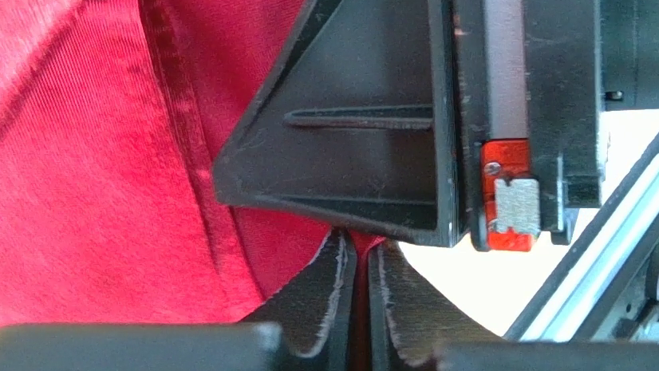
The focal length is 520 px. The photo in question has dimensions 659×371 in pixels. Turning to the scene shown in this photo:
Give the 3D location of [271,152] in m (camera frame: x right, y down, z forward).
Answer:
(-0.015, -0.009, 0.135)

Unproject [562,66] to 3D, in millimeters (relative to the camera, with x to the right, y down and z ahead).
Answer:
(35, -18, 74)

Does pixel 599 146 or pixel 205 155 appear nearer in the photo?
pixel 599 146

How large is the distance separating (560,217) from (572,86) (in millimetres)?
21

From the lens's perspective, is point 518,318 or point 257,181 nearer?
point 257,181

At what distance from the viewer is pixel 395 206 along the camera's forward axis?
115mm

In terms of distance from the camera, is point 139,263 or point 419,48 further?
point 139,263

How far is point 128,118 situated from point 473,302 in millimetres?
183

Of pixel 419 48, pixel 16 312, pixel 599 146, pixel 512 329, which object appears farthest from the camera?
pixel 512 329

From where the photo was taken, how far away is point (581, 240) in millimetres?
299

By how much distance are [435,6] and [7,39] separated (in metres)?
0.118

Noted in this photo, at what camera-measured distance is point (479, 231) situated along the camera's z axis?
9.1 centimetres

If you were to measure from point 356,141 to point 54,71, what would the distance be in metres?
0.090

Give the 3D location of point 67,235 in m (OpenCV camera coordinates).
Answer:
(-0.076, 0.014, 0.156)

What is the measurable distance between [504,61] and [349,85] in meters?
0.043

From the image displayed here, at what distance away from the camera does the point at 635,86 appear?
0.283 ft

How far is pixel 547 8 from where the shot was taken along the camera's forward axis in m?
0.073

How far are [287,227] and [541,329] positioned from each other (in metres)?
0.197

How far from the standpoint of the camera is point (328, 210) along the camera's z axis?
123 millimetres

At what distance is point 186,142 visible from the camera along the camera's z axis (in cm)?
16.1

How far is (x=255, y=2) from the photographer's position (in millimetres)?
147

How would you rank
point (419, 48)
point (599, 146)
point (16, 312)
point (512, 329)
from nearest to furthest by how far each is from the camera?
point (599, 146), point (419, 48), point (16, 312), point (512, 329)

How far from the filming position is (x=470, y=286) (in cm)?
25.3
